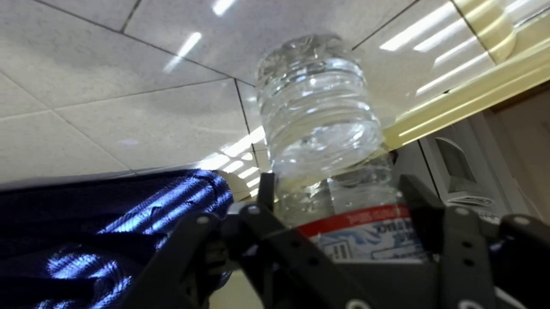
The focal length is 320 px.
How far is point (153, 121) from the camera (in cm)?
21.7
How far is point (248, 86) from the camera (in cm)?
20.0
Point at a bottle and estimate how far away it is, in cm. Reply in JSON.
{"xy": [331, 165], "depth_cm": 14.7}
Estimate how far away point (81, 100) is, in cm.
18.4
